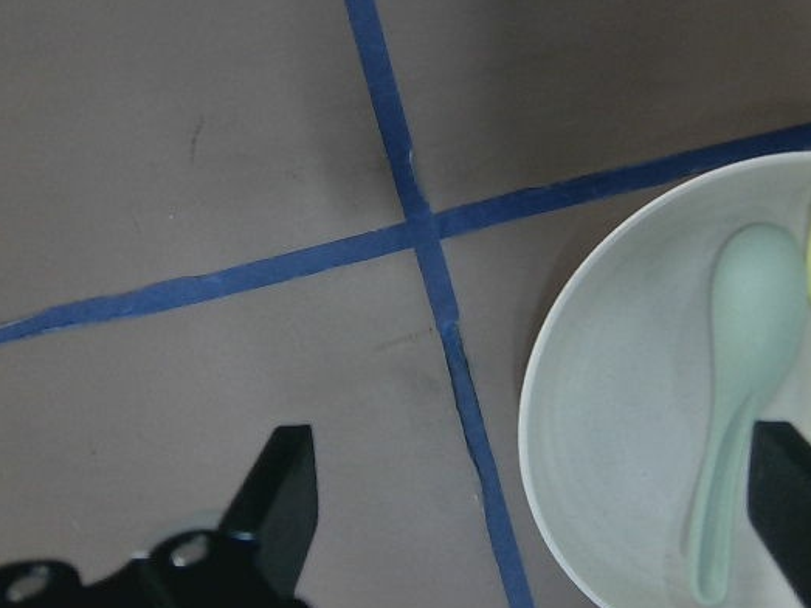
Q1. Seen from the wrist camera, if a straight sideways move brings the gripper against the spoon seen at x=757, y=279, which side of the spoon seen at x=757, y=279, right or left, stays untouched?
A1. right

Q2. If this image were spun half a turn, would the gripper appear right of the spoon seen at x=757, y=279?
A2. yes

